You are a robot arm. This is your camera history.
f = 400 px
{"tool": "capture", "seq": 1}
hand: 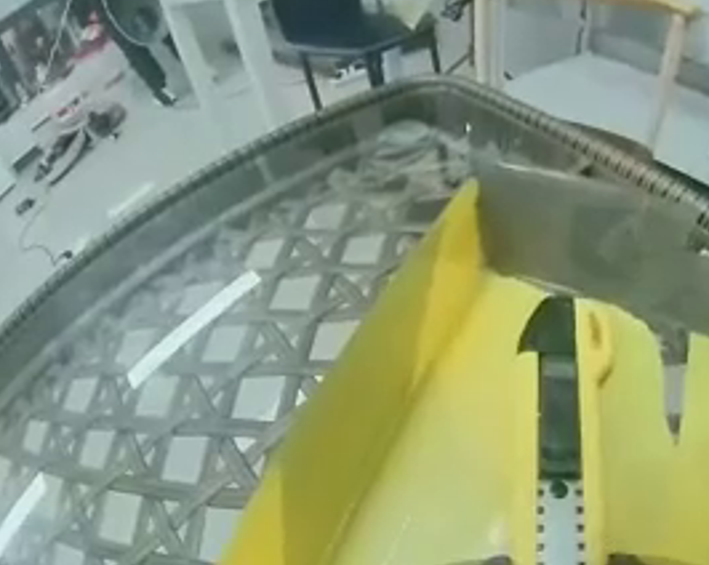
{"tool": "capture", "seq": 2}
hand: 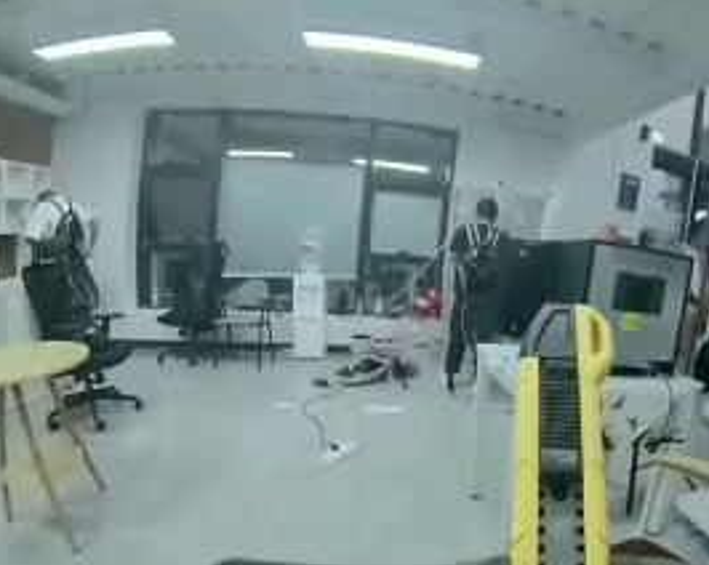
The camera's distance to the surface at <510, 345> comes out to 1693 millimeters.
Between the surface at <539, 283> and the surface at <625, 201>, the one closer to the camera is the surface at <539, 283>.
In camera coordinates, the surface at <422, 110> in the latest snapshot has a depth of 4304 millimeters.
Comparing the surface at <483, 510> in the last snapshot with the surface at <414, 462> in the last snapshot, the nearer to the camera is the surface at <483, 510> in the last snapshot.
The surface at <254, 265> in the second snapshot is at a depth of 4646 millimeters.
